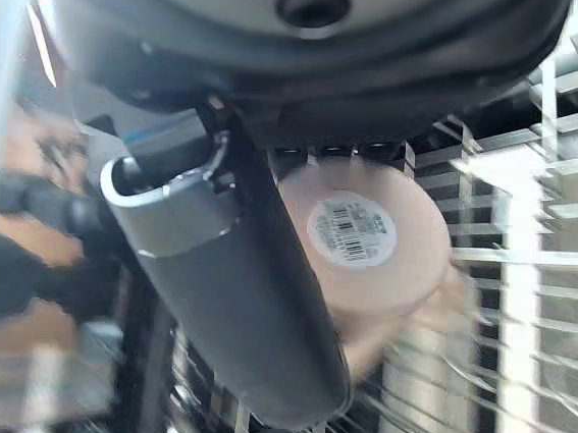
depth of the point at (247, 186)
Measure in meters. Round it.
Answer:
0.06 m.
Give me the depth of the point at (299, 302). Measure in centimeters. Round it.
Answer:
7 cm.
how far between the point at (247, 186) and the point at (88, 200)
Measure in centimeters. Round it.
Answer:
19 cm.
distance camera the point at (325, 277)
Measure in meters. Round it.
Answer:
0.12 m.
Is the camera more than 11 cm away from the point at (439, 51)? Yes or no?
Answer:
No.
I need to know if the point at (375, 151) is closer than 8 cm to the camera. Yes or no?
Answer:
No.
